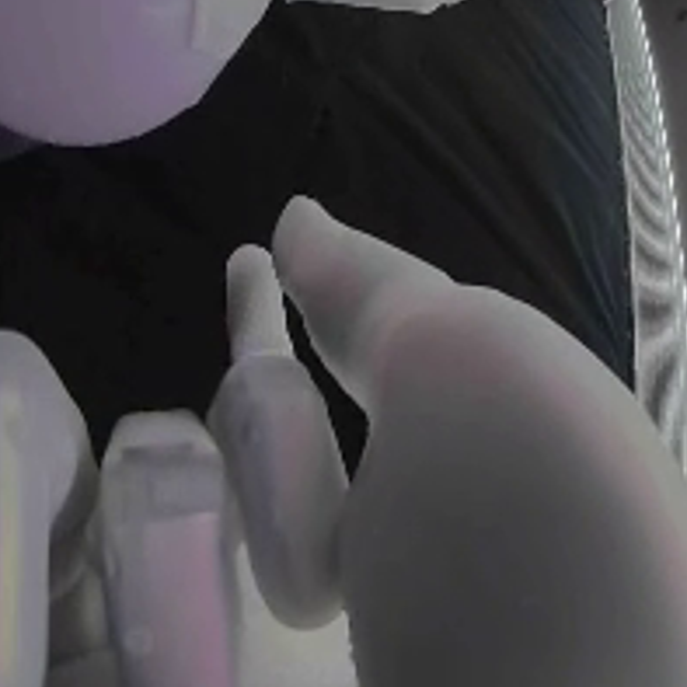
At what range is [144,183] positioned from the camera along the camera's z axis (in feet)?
2.24

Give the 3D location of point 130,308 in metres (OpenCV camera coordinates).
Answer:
(-0.305, -0.042, 0.637)

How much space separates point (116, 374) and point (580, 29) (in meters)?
2.30

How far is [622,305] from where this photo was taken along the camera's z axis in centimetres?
152.9

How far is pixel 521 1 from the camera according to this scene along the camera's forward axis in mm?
1596

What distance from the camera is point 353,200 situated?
0.93 metres

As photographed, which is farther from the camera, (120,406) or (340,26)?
(340,26)

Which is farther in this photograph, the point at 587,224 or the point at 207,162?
the point at 587,224

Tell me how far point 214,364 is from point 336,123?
0.50 meters

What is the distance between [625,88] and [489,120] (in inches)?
50.91

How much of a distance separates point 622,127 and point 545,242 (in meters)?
1.09

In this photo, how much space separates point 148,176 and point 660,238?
176.7 centimetres

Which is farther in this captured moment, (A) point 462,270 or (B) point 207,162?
(A) point 462,270

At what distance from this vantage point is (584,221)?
146.5 cm

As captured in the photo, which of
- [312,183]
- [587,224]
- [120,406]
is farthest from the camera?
[587,224]

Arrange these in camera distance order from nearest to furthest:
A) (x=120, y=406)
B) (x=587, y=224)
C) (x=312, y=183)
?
(x=120, y=406) → (x=312, y=183) → (x=587, y=224)

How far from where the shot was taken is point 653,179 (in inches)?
65.69

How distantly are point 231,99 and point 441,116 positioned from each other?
0.57 metres

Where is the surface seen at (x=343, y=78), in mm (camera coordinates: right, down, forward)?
(-4, -470, 983)

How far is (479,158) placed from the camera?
1.19 meters

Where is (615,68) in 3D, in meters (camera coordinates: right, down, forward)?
(1.401, -1.174, 2.052)

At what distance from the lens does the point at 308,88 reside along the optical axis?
0.92 meters

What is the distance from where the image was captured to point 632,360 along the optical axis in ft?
4.88
